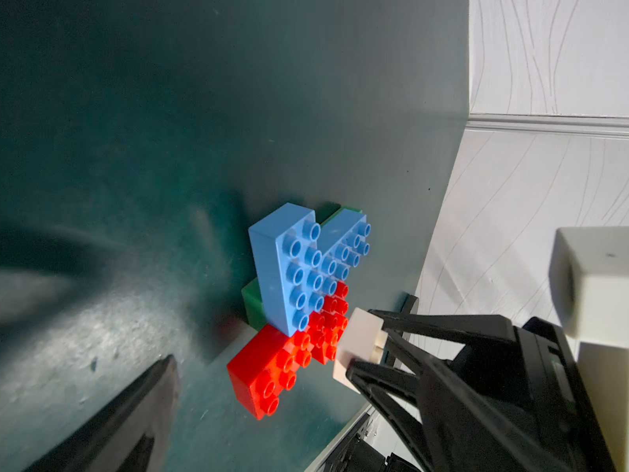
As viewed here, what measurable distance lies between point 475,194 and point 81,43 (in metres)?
0.822

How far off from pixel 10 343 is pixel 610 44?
800mm

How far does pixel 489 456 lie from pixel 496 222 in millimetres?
761

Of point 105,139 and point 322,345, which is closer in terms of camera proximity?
point 105,139

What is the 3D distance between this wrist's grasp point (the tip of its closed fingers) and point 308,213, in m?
0.073

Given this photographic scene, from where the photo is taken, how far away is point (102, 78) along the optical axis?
8.0 centimetres

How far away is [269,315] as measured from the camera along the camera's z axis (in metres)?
0.154

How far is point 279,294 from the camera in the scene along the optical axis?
0.449 ft

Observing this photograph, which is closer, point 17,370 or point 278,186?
point 17,370

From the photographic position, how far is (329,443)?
421 millimetres

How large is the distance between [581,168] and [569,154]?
1.59 inches

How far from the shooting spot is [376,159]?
0.280m

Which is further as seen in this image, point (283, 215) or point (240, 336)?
point (240, 336)

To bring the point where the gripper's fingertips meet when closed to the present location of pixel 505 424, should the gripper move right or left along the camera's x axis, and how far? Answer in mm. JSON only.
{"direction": "right", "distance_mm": 51}

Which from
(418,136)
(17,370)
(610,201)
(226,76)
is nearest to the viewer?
(17,370)

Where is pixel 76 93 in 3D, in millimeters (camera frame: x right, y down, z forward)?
(-74, -41, 76)

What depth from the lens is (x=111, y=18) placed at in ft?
0.257

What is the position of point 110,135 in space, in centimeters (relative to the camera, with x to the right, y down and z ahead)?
(-7.0, -3.2, 8.6)

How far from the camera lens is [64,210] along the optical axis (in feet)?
0.266

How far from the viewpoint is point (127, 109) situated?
3.47 inches

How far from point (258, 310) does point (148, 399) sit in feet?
0.264

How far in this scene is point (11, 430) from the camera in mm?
85

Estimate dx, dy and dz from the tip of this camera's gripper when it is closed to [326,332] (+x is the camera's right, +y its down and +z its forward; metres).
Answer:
(0.013, 0.012, 0.082)

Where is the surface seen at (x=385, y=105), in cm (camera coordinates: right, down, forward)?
(7.0, -12.2, 26.5)

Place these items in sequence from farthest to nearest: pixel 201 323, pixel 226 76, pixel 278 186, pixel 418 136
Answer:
pixel 418 136
pixel 278 186
pixel 201 323
pixel 226 76

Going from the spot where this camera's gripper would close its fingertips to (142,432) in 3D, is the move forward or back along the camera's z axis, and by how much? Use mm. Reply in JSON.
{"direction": "back", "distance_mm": 19}
